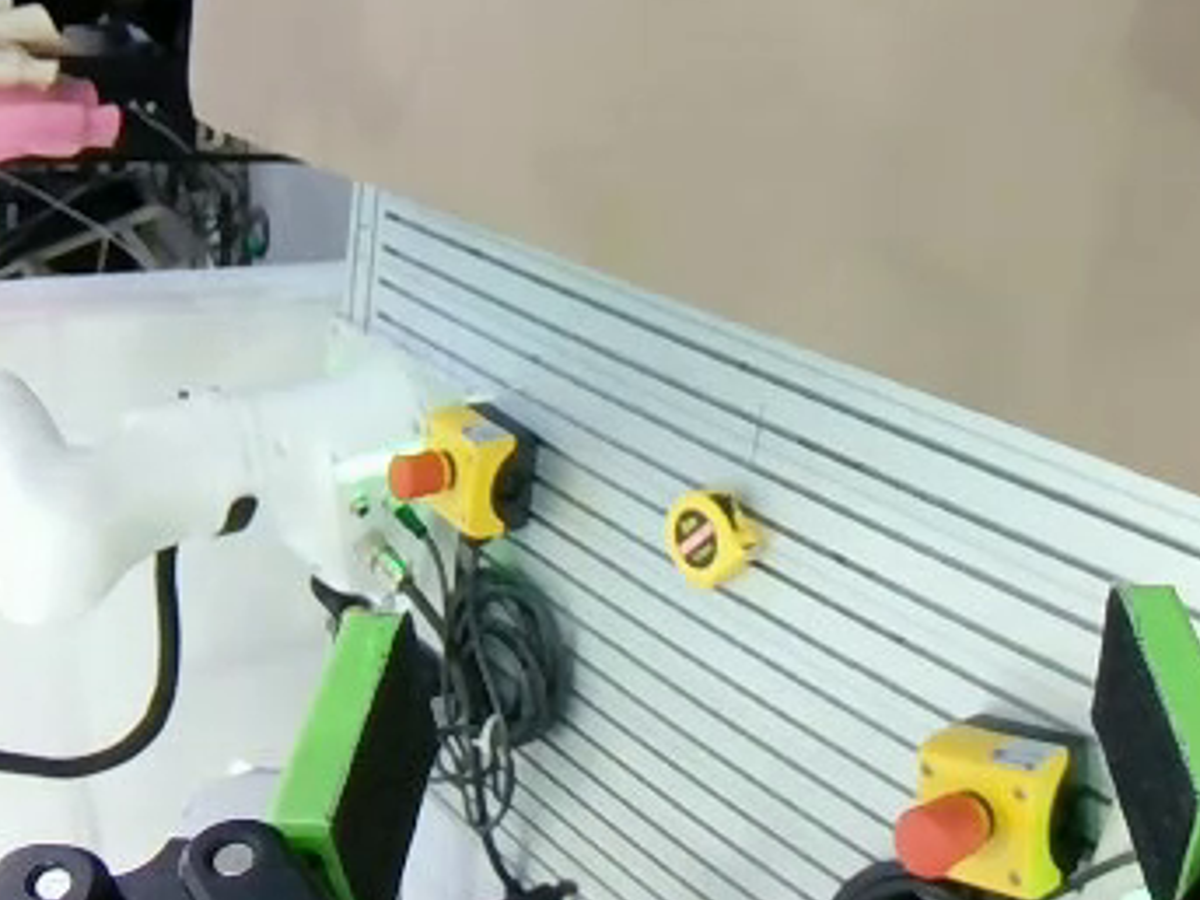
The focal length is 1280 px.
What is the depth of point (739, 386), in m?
0.799
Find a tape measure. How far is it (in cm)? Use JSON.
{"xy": [715, 537], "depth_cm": 78.9}
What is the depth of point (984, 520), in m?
0.675
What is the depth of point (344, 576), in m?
1.023
